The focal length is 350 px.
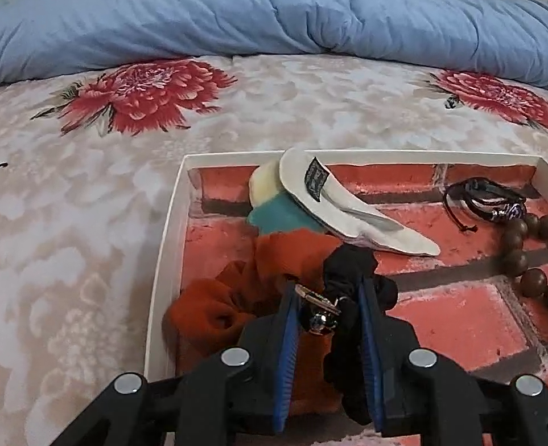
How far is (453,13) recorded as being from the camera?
53.8 cm

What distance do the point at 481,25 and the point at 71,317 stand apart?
30.42 inches

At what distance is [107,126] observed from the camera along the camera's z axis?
35.9cm

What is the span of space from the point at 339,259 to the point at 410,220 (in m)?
0.139

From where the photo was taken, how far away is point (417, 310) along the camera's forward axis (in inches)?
7.38

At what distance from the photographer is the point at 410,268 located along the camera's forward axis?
0.696 feet

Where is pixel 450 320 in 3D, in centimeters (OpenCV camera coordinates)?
(10.0, 5.9, 18.0)

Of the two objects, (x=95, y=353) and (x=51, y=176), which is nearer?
(x=95, y=353)

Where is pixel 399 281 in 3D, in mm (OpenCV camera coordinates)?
(76, 36, 204)

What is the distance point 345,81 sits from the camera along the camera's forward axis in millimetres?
471

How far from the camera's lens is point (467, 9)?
1.796 ft

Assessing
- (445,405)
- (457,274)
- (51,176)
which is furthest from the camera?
(51,176)

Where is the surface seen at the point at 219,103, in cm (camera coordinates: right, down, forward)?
(-6.9, -14.3, 40.9)

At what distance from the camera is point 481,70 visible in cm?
56.0

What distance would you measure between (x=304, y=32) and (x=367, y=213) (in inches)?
17.51

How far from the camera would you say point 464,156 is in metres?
0.269

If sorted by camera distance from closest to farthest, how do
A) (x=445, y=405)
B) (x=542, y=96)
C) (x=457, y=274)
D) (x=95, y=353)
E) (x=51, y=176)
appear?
(x=445, y=405) < (x=95, y=353) < (x=457, y=274) < (x=51, y=176) < (x=542, y=96)

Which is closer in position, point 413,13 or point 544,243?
point 544,243

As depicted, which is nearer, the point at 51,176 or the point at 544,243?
the point at 544,243

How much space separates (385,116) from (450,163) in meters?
0.134

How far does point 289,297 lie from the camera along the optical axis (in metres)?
0.109

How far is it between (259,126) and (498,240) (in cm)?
25.3

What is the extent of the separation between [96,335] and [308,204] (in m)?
0.145
